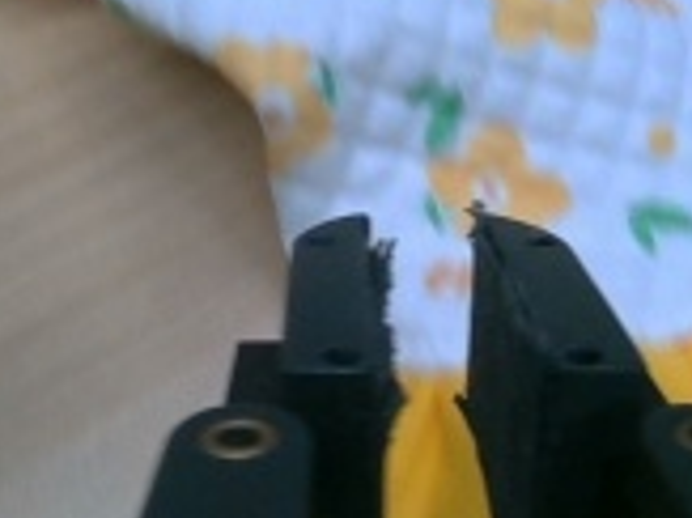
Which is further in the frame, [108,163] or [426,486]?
[108,163]

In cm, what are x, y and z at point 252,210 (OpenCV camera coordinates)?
(-2.0, -1.1, 19.8)

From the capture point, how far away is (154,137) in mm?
207

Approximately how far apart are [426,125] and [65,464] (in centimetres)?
9.6

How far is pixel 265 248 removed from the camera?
19.4cm

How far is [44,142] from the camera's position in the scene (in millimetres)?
205

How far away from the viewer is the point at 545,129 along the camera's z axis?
0.19 m

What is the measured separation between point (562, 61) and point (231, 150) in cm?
7.4

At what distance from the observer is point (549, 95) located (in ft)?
0.62

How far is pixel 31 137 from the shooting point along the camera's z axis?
205 millimetres

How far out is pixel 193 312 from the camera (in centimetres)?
18.5

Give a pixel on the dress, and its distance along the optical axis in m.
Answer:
(617, 10), 0.198 m

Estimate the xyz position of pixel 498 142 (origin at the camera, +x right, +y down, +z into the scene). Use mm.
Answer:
(31, -24, 190)

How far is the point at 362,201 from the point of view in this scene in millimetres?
185

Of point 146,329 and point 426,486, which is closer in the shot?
point 426,486

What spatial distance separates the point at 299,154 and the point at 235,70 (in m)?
0.02
